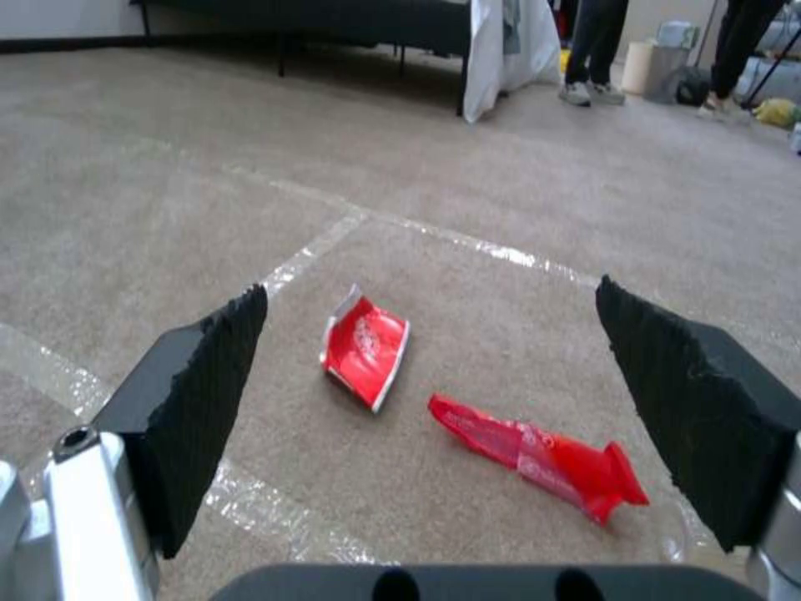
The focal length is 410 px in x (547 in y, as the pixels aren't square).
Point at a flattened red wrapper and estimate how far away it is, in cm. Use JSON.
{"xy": [366, 352], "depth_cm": 53.1}
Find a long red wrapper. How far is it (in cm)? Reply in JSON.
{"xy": [541, 455], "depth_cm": 42.6}
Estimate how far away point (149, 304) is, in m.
0.613
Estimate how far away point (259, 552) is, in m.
0.362
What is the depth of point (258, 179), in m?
1.031
